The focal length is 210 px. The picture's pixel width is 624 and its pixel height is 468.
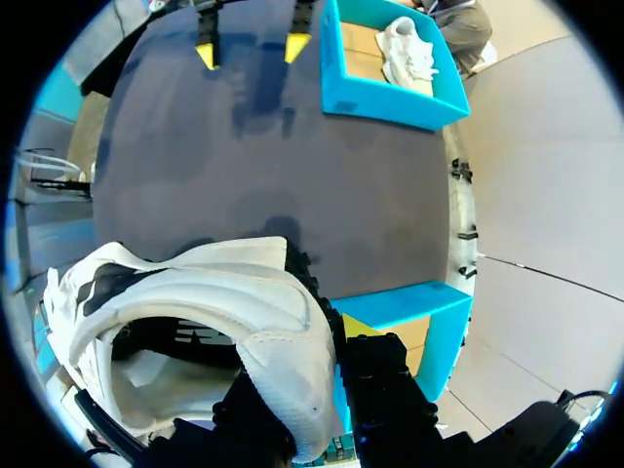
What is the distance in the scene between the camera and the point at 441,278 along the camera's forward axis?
0.502 metres

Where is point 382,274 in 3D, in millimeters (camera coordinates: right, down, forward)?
(131, 80, 456)

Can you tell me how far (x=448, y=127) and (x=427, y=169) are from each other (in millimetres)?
1400

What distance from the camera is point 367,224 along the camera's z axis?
0.431 m

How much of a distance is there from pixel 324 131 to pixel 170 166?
1.115ft

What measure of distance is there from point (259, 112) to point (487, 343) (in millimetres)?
2197

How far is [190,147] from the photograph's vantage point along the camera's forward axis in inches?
12.94

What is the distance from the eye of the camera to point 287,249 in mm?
130

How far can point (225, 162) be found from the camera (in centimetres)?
35.2

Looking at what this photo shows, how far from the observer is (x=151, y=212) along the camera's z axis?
0.326 metres

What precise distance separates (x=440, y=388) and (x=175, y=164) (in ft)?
2.933

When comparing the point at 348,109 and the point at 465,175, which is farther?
the point at 465,175

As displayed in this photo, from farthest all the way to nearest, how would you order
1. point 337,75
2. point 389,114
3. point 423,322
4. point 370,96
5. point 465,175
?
point 465,175
point 423,322
point 389,114
point 370,96
point 337,75

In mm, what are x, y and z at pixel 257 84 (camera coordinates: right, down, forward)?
(-148, -340, 337)

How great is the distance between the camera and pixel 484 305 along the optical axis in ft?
4.409

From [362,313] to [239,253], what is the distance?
305mm

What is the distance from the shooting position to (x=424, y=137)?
435 mm

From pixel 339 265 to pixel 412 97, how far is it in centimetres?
37.1

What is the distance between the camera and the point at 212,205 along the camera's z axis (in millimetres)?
358

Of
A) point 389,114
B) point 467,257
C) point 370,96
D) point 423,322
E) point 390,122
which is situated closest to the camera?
point 370,96

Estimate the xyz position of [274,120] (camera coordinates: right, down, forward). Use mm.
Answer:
(-105, -243, 359)

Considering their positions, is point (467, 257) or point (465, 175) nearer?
point (465, 175)

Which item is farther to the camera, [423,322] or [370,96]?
[423,322]
